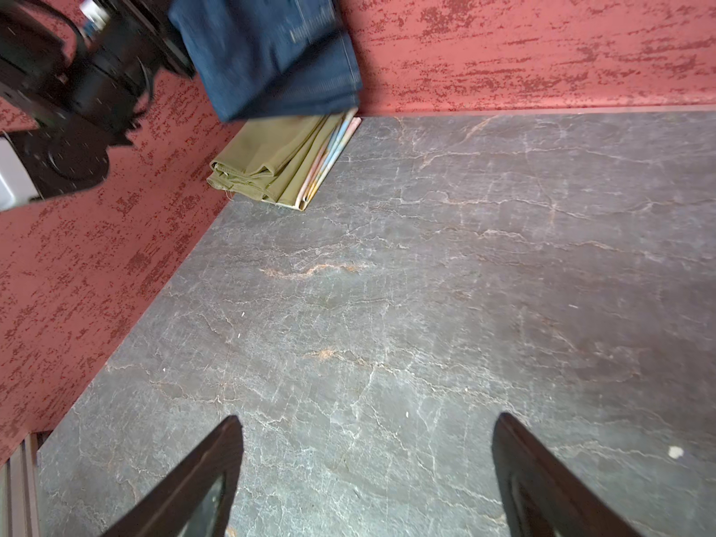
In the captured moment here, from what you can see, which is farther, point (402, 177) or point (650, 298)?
point (402, 177)

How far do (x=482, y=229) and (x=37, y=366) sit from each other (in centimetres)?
71.2

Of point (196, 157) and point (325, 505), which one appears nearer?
point (325, 505)

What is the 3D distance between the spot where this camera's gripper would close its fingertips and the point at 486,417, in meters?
0.18

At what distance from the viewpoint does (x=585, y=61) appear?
31.0 cm

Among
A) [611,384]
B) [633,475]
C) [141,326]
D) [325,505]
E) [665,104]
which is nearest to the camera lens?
[633,475]

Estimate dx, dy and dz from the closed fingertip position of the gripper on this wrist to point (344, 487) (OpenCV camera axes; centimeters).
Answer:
(-1.1, 12.4, 16.3)

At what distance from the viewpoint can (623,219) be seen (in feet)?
0.84

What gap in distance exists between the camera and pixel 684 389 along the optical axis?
19.3cm

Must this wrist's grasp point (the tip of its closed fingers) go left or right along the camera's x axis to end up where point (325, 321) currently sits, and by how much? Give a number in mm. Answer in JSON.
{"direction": "left", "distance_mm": 38}

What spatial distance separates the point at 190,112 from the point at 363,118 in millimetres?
333

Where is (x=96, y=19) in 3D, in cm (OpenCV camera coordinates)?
(-26.7, -23.9, 30.6)

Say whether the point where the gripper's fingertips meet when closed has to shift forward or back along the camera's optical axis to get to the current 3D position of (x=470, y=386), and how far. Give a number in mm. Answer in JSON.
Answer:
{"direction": "forward", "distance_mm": 155}

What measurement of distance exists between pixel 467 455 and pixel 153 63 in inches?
18.64

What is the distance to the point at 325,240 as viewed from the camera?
41.9 cm

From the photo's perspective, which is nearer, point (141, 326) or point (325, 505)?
point (325, 505)

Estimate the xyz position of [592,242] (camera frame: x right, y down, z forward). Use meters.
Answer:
(0.204, -0.021, 0.259)

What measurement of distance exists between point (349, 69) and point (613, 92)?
32.3cm

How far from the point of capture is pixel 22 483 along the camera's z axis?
1.528ft

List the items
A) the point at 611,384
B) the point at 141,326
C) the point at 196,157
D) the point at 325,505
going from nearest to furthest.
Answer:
1. the point at 611,384
2. the point at 325,505
3. the point at 141,326
4. the point at 196,157

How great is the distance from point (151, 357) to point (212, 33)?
429mm

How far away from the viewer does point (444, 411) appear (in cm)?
25.1

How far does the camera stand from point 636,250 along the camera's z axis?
0.790 ft

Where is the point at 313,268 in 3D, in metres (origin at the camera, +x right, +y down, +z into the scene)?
(-0.059, 0.000, 0.402)

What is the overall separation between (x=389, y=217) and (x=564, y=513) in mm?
338

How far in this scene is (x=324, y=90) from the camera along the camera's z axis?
0.44m

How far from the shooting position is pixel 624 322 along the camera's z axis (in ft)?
0.73
